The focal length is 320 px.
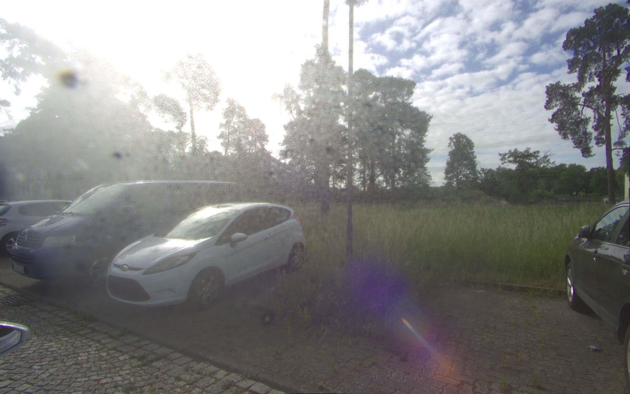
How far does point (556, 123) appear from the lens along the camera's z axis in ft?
127

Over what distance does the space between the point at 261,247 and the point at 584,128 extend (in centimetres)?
4524

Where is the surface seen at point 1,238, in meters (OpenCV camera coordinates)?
(-8.42, 0.91, 8.65)

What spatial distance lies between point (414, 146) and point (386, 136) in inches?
167

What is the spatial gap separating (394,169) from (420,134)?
6087mm

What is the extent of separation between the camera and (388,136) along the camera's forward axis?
174 feet

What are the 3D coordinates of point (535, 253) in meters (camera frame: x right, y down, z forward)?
(4.37, 0.97, 6.40)

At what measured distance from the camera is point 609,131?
3377 centimetres

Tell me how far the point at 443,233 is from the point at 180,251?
5.27 meters

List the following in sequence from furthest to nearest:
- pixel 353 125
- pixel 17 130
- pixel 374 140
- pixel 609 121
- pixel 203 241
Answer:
1. pixel 374 140
2. pixel 609 121
3. pixel 17 130
4. pixel 353 125
5. pixel 203 241

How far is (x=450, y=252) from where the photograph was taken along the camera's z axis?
6819 millimetres

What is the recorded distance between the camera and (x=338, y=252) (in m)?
5.20

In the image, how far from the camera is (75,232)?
17.9ft

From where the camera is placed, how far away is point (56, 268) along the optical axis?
17.2 feet

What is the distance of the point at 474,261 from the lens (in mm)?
6539

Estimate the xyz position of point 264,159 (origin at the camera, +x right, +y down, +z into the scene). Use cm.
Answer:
(-997, -826, 6357)

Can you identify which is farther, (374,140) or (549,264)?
(374,140)

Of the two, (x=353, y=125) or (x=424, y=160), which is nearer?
(x=353, y=125)

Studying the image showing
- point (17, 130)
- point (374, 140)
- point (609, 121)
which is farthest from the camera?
point (374, 140)

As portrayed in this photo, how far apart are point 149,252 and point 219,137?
6680 centimetres

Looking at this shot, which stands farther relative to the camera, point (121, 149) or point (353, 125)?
point (121, 149)

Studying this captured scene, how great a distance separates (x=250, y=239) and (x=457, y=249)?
4.51 metres

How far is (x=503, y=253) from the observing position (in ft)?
21.2
